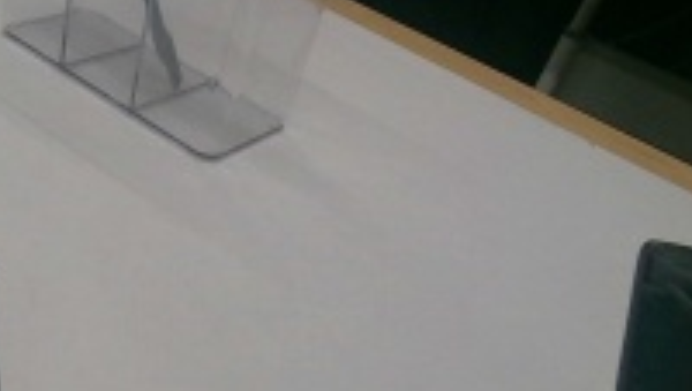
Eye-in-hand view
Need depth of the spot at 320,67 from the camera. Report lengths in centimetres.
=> 40.7 cm
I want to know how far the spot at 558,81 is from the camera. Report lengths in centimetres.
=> 173.9 cm
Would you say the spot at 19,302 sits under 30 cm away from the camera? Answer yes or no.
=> Yes
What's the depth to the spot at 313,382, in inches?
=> 8.5 in
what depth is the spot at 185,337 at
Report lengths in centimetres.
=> 21.3 cm
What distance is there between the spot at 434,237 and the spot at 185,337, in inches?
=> 4.9 in
